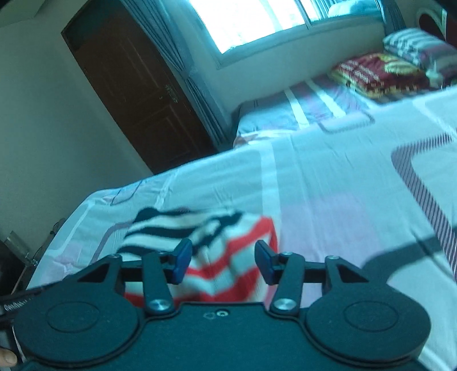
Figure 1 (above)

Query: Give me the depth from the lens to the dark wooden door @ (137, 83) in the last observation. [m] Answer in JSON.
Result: {"result_m": 1.66}
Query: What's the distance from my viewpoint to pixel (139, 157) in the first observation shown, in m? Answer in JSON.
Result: {"result_m": 2.21}
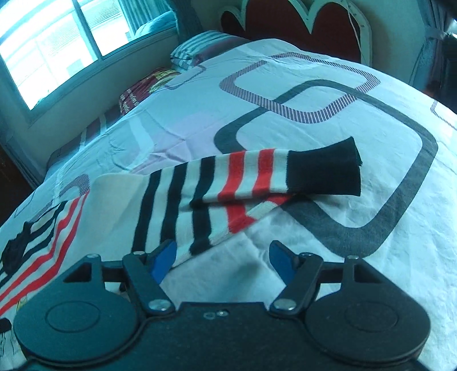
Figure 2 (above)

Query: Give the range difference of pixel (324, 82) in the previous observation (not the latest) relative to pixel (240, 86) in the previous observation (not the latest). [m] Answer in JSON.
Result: {"result_m": -0.30}
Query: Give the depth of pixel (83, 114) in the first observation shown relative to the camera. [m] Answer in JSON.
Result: {"result_m": 1.65}
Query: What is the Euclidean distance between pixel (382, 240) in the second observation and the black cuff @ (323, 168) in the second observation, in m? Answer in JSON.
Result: {"result_m": 0.09}
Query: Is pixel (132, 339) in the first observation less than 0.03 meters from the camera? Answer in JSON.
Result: {"result": false}
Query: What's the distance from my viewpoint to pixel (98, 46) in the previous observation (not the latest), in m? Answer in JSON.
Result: {"result_m": 1.41}
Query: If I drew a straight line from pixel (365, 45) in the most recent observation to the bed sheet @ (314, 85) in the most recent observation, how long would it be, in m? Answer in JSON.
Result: {"result_m": 0.84}
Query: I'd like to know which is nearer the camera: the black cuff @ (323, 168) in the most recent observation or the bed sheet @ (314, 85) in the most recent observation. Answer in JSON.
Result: {"result": "black cuff"}
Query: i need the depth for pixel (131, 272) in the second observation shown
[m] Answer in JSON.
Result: {"result_m": 0.08}
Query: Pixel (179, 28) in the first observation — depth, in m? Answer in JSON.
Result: {"result_m": 1.30}
